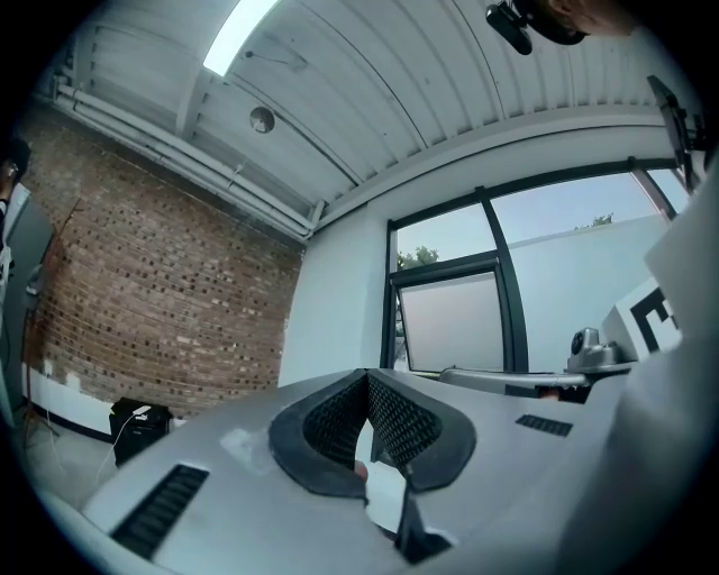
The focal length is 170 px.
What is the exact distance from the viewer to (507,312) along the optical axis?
2.744 feet

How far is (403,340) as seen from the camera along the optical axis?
58.23 inches

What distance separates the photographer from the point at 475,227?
1214 millimetres

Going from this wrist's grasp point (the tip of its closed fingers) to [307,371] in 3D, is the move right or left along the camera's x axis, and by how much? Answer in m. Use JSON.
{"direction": "left", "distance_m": 0.492}

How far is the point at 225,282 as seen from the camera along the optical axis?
4.548 feet

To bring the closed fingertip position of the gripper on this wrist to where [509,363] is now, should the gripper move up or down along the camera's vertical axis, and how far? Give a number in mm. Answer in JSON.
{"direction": "down", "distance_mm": 384}

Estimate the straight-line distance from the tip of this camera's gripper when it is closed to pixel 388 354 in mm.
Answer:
1244

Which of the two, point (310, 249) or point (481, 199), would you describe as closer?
point (481, 199)

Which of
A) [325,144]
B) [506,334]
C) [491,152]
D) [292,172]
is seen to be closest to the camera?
[506,334]

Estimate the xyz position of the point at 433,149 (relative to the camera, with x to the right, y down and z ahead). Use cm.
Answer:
(59.9, -117.0, 115.7)

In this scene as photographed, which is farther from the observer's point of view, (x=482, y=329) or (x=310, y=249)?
(x=310, y=249)

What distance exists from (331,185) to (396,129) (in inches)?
35.11

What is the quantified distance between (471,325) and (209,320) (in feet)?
7.303

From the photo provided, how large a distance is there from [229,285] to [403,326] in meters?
1.715

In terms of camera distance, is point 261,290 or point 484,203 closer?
point 484,203

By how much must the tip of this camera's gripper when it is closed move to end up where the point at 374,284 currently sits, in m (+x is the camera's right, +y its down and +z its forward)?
(0.087, -0.068, 1.251)

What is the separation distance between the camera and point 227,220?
145.2 cm

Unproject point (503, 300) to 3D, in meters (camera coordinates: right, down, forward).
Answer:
(0.872, 0.086, 0.873)

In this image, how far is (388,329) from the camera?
1.321 metres

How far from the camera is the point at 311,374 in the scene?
4.262 feet

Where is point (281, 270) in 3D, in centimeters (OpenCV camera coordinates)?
(-96.7, -19.6, 189.9)

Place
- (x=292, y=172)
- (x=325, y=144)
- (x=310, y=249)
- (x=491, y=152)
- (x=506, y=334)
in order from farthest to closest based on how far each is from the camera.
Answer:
(x=310, y=249) → (x=292, y=172) → (x=325, y=144) → (x=491, y=152) → (x=506, y=334)

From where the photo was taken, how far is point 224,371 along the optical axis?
1.218 m

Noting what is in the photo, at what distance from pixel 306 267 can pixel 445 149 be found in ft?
6.170

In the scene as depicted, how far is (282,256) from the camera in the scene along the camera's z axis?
193.5cm

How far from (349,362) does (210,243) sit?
169.9cm

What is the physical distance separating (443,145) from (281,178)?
165.8 cm
